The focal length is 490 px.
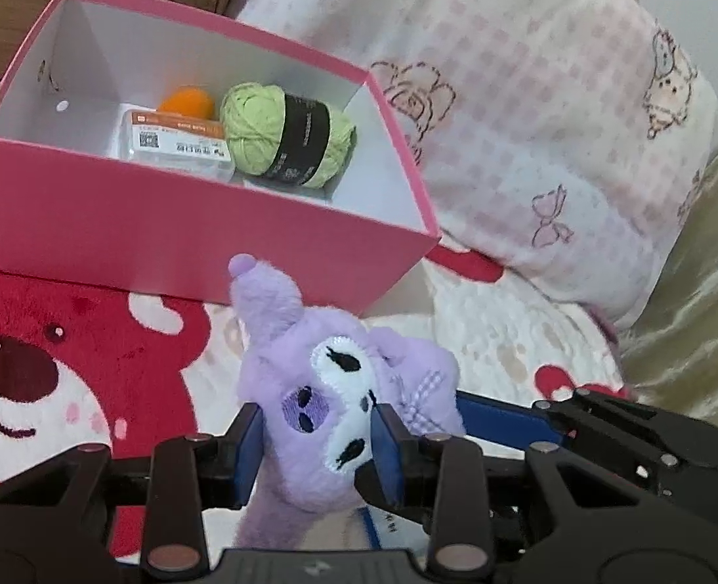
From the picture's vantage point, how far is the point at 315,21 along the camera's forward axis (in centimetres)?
38.8

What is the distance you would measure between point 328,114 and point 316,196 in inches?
3.07

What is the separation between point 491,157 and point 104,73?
0.38 m

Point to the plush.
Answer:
(329,422)

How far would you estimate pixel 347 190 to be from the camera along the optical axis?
0.42 meters

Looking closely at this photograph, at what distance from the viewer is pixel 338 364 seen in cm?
16.2

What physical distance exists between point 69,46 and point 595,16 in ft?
1.65

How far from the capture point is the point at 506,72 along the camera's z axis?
448 millimetres

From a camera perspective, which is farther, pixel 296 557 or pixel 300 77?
pixel 300 77

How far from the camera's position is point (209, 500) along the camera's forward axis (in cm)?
9.5

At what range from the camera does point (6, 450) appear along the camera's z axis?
19.5cm

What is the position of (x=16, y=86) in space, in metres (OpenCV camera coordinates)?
(-0.198, -0.126, 0.223)

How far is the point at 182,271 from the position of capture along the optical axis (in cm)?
28.7

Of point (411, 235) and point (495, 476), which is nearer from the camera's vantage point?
point (495, 476)

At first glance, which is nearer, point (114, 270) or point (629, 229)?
point (114, 270)

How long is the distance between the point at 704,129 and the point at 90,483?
0.71 meters

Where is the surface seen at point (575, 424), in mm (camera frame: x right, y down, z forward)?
(90, 53, 186)

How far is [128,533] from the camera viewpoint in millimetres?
205
